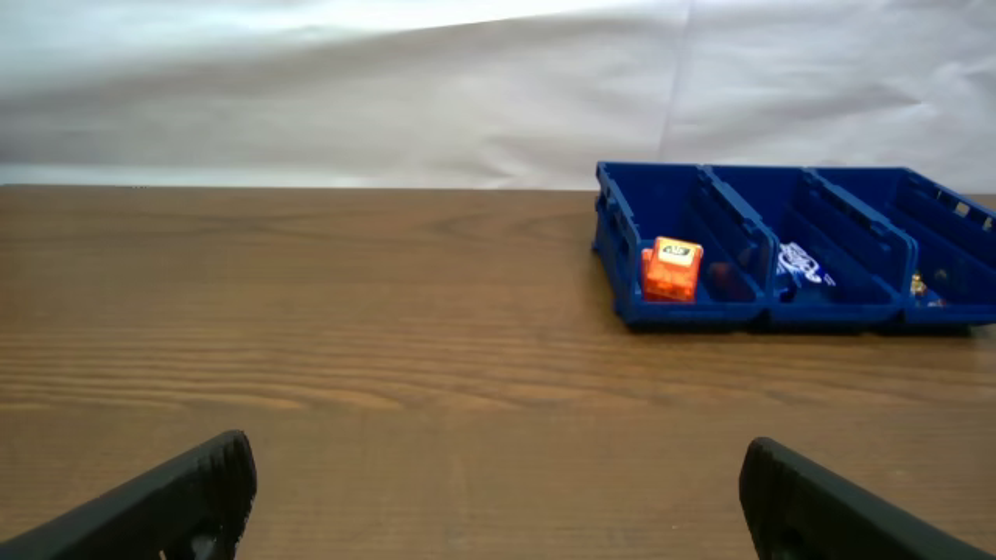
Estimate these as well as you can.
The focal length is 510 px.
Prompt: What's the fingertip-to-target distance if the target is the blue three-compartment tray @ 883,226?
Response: 408 mm.

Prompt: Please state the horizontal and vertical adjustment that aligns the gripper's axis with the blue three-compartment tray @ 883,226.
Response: Right by 274 mm; down by 55 mm.

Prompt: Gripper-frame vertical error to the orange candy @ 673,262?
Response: Down by 87 mm.

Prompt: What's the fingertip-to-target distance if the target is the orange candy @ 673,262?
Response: 330 mm.

